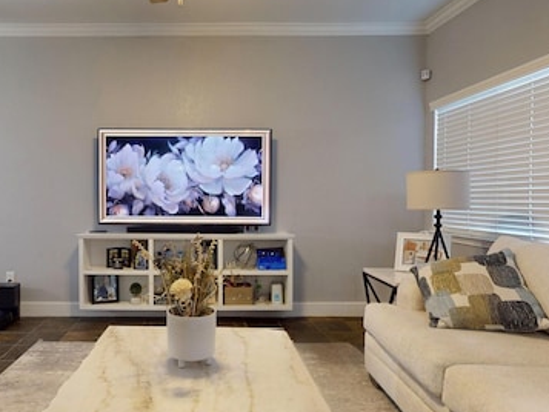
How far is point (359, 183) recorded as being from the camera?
4.29 meters

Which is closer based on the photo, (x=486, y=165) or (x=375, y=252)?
(x=486, y=165)

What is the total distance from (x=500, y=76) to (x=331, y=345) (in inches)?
88.5

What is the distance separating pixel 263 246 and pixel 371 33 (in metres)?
2.18

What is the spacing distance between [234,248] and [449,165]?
1967 mm

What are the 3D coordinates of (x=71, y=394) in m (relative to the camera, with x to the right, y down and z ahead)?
(-0.69, 0.64, 1.39)

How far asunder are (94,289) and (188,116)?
181 cm

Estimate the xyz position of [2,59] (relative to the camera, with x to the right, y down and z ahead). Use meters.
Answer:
(-2.50, -1.36, 3.65)

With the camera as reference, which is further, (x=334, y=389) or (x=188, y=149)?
(x=188, y=149)

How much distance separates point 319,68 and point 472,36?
1.19 metres

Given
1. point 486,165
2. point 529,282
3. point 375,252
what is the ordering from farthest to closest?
point 375,252 → point 486,165 → point 529,282

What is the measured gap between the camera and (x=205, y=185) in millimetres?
3916

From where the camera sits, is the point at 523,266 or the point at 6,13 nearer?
the point at 523,266

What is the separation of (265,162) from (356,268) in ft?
4.29

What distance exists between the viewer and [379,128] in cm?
431

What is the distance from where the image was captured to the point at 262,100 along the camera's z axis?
4.11 meters

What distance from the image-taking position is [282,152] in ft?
13.6

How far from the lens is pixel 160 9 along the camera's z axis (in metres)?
3.54

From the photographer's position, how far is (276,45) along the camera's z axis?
4.11 metres

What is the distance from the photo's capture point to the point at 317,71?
13.8ft

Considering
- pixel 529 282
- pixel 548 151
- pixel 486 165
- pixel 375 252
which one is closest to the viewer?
pixel 529 282

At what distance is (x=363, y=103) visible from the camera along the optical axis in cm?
429

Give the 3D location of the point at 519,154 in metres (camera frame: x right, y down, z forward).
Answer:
(1.58, -0.34, 3.29)
